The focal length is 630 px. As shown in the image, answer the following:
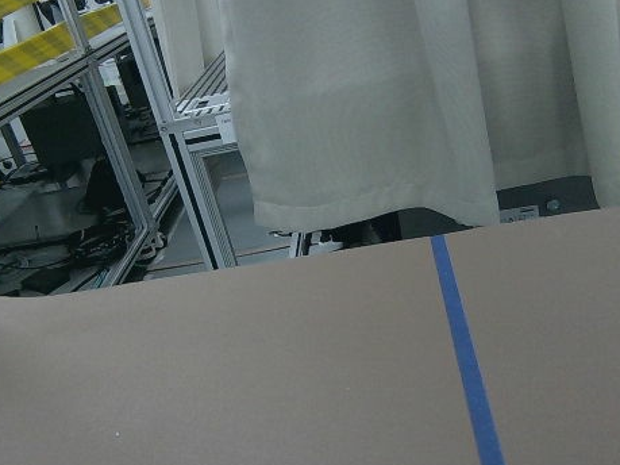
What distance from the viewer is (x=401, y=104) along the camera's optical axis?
1.00 meters

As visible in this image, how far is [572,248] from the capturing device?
0.41 meters

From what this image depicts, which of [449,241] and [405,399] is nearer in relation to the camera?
[405,399]

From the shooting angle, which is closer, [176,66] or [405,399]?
[405,399]

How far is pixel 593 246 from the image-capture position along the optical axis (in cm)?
41.0

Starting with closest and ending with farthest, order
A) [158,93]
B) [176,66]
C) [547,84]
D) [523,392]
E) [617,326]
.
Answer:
[523,392]
[617,326]
[547,84]
[158,93]
[176,66]

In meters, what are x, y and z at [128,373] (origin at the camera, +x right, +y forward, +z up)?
(-0.116, 0.404, -0.090)

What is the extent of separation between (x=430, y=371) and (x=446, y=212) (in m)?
0.73

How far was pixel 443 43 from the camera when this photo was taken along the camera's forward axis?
0.88 meters

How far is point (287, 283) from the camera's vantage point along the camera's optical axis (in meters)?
0.46

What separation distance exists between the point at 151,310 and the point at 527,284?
0.864 feet

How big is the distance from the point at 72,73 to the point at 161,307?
1.80 meters

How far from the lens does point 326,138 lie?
1.02 metres

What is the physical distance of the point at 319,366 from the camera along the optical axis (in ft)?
1.21

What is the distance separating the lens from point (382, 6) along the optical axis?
929 mm

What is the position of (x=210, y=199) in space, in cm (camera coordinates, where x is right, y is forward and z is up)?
(-17.9, 112.1, 5.9)

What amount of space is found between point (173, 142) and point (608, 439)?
90.3 cm

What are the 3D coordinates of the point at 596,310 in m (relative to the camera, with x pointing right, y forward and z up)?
(0.162, 0.356, -0.044)

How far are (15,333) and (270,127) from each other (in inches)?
23.86

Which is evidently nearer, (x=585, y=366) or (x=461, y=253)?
(x=585, y=366)

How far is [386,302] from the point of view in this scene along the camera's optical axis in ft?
1.34

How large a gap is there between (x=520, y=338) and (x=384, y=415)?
9.0 cm

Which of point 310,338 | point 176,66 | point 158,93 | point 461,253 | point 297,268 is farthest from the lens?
point 176,66
